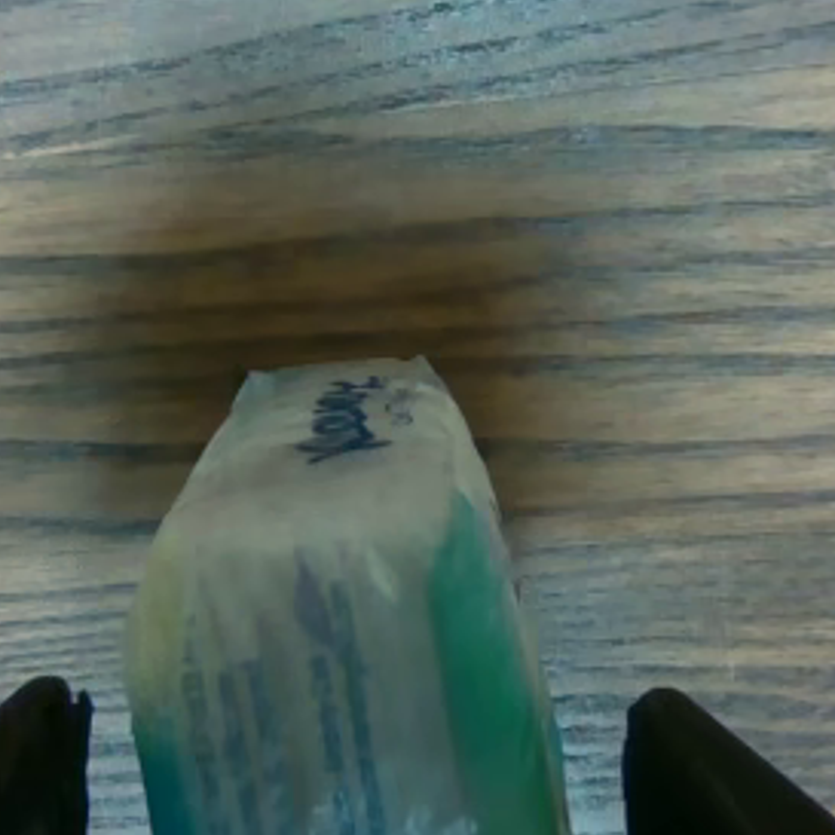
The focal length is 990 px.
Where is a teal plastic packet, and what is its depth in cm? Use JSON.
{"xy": [347, 741], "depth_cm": 6.9}
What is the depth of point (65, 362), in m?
0.117
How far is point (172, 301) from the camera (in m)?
0.116
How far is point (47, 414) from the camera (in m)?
0.118
